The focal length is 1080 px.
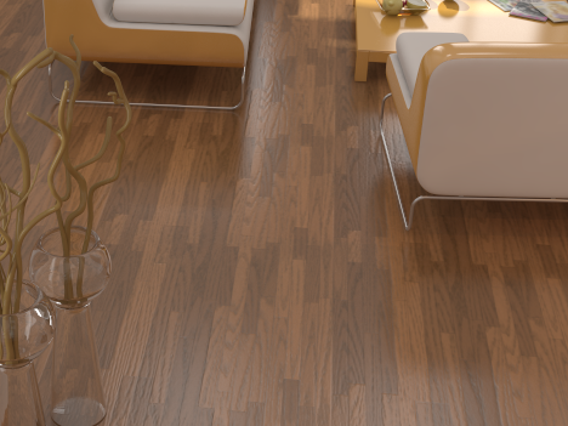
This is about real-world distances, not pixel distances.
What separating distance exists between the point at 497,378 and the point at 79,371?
45.9 inches

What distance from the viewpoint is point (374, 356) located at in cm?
312

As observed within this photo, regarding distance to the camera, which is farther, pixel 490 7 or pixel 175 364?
pixel 490 7

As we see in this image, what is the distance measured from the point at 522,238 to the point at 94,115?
5.79 ft

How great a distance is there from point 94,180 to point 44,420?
1.50 metres

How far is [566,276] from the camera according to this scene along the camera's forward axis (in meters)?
3.53

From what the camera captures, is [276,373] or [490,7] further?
[490,7]

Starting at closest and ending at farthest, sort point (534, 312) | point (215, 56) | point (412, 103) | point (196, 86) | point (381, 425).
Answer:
point (381, 425) < point (534, 312) < point (412, 103) < point (215, 56) < point (196, 86)

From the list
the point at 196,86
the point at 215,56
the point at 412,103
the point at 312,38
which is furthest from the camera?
the point at 312,38

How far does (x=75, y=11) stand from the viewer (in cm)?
422

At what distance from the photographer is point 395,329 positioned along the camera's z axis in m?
3.23

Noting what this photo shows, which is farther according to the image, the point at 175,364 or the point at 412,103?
the point at 412,103

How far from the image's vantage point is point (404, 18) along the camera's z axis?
5008 mm

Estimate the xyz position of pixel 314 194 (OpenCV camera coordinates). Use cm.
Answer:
(11, -7, 389)

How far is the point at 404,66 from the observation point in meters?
3.92

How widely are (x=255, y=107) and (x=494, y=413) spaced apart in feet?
6.38

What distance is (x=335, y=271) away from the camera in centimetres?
348

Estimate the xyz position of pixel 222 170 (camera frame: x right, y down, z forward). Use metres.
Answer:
(-0.23, -0.16, 4.01)

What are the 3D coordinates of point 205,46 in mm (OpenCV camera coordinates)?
(-314, -668, 4300)

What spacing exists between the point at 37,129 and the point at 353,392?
1902 millimetres

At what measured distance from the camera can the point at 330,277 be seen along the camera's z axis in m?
3.44

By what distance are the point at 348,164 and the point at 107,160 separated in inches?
35.9

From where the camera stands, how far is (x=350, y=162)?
13.5 feet
